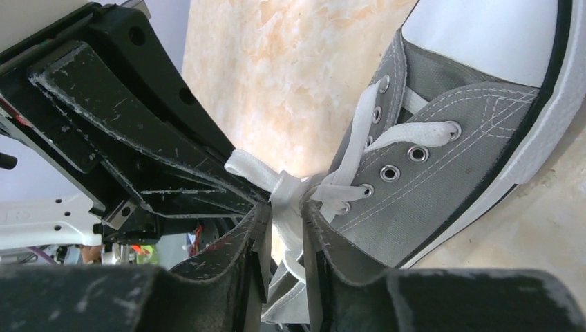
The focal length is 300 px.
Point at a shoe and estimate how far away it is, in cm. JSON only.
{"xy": [473, 96], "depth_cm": 11.9}
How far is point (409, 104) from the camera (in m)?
0.15
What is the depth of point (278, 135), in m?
0.32
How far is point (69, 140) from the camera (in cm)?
12.9
